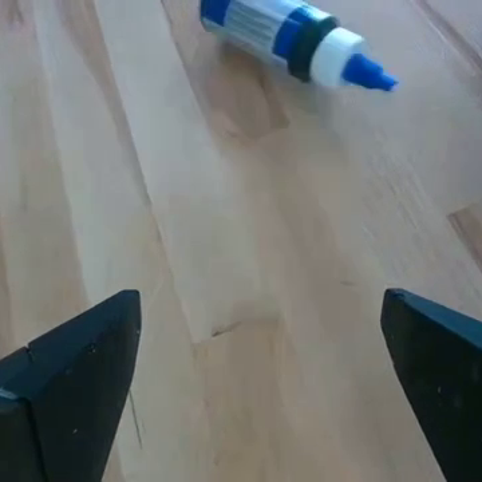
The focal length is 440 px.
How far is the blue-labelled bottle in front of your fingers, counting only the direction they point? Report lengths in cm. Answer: 15.0 centimetres
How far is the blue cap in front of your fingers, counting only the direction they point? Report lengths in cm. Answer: 13.2 centimetres
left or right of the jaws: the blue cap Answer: right
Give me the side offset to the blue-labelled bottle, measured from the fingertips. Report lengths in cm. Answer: 1.6 centimetres right
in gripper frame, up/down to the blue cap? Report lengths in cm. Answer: 5.8 centimetres up
